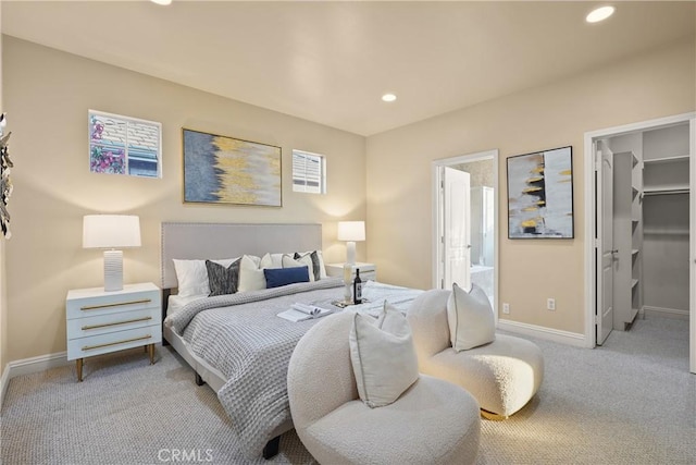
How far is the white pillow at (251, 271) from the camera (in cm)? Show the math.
Edge pixels: (246, 255), (246, 291)
Actual size ≈ 37.2 cm
Apparent size = 291 - 255 = 36 px
Focal length ≈ 320 px
Distance = focal length · actual size / apparent size = 320 · 37.2 / 36 = 330.7 cm
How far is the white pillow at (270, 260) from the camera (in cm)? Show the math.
Edge pixels: (260, 260), (281, 260)
Actual size ≈ 24.1 cm
Apparent size = 281 - 260 = 21 px
Distance = focal length · actual size / apparent size = 320 · 24.1 / 21 = 367.2 cm
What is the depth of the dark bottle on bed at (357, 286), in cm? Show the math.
Edge pixels: (357, 267), (358, 304)
Actual size ≈ 30.7 cm
Apparent size = √((358 - 357)² + (304 - 267)²) = 37 px
Distance = focal length · actual size / apparent size = 320 · 30.7 / 37 = 265.5 cm
